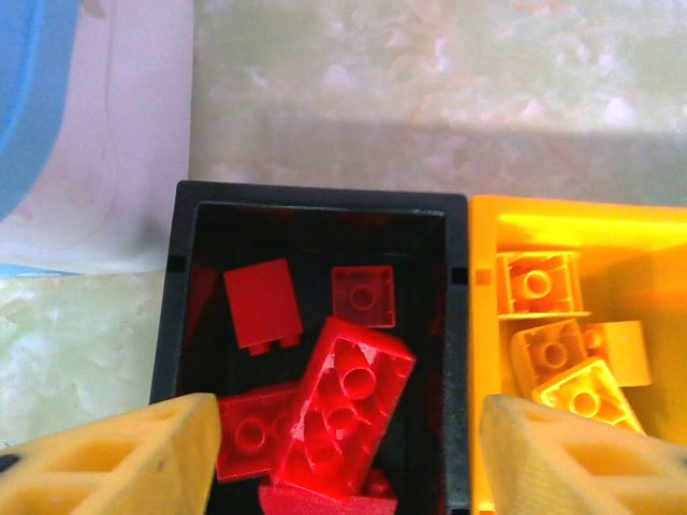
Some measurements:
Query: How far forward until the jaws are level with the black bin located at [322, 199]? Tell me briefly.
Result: 93mm ahead.
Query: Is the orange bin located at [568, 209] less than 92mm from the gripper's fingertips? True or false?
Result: false
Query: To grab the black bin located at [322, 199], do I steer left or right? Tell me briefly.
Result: I'm going with left.
